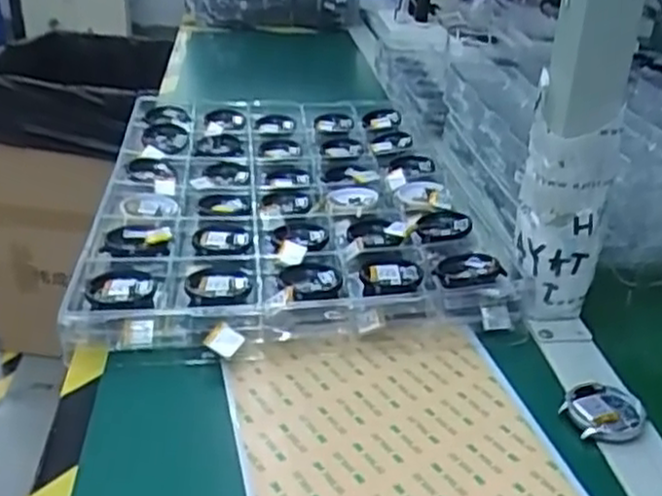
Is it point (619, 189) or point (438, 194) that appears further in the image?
point (438, 194)

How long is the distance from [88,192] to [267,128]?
2.555ft

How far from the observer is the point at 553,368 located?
0.505 meters

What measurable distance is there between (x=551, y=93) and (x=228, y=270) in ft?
0.819

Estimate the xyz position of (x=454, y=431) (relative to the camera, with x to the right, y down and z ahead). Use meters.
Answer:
(0.070, 0.104, 0.421)

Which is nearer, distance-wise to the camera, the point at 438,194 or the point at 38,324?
the point at 438,194

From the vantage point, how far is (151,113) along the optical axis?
2.625ft

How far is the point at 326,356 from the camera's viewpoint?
0.479 m

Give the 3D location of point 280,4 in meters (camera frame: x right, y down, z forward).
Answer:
(-0.088, -0.430, 1.323)

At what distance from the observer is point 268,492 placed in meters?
0.381

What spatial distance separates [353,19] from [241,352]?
969mm

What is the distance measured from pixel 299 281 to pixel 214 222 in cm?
11.9

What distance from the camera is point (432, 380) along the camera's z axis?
46.0cm

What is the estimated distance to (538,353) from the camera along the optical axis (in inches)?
19.94

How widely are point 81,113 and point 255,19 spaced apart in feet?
1.094

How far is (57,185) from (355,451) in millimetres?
1217

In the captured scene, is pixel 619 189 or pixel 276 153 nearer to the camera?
pixel 619 189

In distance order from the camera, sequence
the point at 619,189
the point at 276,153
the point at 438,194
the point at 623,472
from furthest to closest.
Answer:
the point at 276,153 → the point at 438,194 → the point at 619,189 → the point at 623,472

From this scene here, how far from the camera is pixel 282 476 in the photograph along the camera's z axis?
0.390 meters

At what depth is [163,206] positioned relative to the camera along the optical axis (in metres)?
0.626

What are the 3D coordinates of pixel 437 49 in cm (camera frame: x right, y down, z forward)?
(16.3, -30.5, 113.5)

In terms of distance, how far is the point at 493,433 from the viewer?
41.7 centimetres

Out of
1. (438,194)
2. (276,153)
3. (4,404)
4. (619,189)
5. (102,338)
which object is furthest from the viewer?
(4,404)
